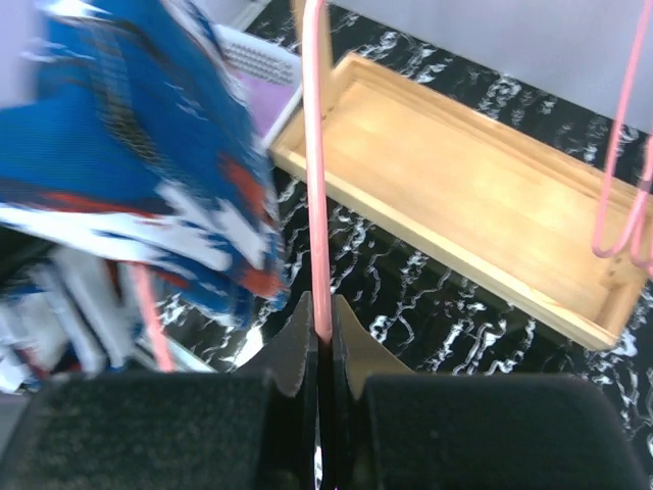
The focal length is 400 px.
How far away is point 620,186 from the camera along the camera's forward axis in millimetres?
589

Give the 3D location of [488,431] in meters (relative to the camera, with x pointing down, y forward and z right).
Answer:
(0.014, 0.031, 0.012)

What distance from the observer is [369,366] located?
79mm

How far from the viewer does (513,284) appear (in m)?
0.545

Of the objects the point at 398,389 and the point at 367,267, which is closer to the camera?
the point at 398,389

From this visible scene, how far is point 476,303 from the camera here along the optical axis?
592 mm

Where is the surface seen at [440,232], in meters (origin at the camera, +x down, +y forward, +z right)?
(-0.027, 0.628, 0.172)

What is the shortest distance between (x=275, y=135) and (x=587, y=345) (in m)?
0.540

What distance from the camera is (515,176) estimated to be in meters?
0.650

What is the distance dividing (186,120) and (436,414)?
7.98 inches

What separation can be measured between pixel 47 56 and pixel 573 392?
0.663ft

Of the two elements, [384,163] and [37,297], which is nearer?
[37,297]

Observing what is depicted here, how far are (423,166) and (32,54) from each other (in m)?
0.584

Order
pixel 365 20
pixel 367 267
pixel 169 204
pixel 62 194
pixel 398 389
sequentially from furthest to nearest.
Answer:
1. pixel 365 20
2. pixel 367 267
3. pixel 169 204
4. pixel 62 194
5. pixel 398 389

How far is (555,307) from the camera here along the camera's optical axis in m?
0.532

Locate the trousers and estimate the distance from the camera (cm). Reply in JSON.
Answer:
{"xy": [133, 153], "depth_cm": 17.2}

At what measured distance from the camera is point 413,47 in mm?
762

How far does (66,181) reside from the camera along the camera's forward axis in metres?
0.155
